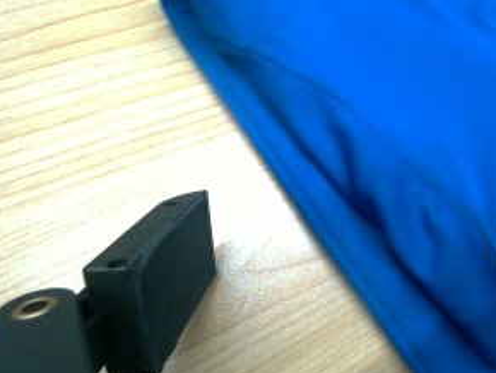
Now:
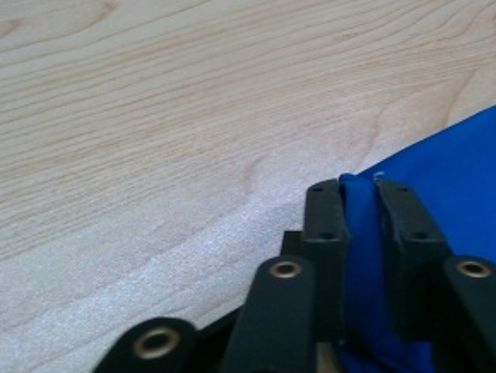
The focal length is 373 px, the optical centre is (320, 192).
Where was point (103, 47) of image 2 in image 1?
out of view
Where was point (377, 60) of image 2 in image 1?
out of view
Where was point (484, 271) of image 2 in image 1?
on the gripper
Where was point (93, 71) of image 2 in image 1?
out of view
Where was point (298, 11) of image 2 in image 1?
out of view
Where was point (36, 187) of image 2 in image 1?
out of view
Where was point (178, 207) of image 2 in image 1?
out of view
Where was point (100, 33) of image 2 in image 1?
out of view
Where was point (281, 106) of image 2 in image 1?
out of view
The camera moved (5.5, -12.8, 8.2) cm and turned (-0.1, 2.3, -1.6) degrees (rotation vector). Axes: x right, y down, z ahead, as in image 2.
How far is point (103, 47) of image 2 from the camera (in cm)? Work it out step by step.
Match in image 1: out of view, so can't triangulate
Depth by eye ≈ 13.9 cm
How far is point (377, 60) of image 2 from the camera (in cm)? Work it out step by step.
Match in image 1: out of view, so can't triangulate
Depth by eye ≈ 15.9 cm
